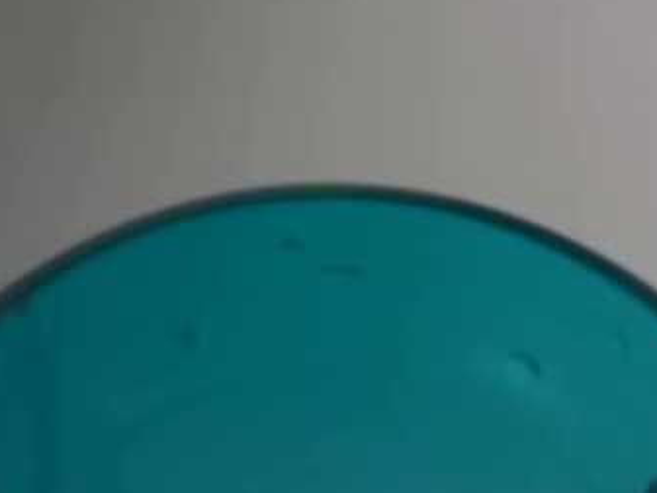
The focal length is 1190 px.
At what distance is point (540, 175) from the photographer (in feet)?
1.176

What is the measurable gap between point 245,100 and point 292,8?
3.3 cm

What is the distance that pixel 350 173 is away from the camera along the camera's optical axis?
36.1 cm

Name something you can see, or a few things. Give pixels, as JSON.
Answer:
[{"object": "tipped teal cup", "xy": [325, 448]}]

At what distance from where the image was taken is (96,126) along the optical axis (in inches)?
14.39

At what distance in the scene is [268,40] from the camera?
1.206 feet

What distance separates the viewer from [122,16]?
1.215ft

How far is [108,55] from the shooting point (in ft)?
1.210

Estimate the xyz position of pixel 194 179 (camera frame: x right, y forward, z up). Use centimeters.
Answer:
(-4.1, 36.2, 2.1)

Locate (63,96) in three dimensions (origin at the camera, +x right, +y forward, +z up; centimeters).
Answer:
(-8.2, 36.7, 4.6)

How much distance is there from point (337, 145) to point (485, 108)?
0.153 ft

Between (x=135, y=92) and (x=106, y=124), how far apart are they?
0.044 feet

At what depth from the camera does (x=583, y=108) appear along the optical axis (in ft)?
1.185

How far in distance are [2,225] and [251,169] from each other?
7.8cm

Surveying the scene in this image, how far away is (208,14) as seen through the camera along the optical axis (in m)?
0.370
